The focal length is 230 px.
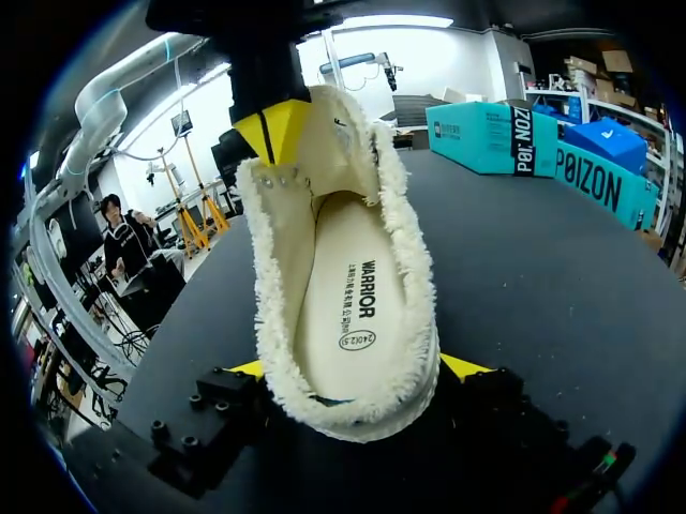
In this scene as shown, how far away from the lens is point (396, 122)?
235.5cm

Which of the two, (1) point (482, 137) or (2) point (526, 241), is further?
(1) point (482, 137)

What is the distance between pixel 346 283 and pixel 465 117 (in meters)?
0.428

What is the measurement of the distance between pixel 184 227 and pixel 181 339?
3.209 metres

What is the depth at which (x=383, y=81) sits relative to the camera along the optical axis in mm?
2137

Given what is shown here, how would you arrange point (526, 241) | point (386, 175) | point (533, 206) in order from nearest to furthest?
point (386, 175) < point (526, 241) < point (533, 206)

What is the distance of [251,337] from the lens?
14.5 centimetres

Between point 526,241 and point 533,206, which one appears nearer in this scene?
point 526,241

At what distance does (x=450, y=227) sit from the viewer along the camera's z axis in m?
0.216

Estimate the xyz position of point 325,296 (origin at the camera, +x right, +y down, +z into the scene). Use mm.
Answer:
(-16, 12, 112)

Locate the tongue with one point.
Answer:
[331,138]

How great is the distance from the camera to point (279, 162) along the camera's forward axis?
11.1 centimetres

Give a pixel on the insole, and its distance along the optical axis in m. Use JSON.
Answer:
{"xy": [349, 305], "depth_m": 0.105}

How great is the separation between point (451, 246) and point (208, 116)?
3.708 metres

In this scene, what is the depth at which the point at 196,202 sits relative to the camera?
2542 mm

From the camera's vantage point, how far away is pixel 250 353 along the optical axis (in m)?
0.134

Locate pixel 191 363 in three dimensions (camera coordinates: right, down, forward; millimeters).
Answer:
(-129, 71, 130)

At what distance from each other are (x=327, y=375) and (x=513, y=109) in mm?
492

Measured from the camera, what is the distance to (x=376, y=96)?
229.1cm
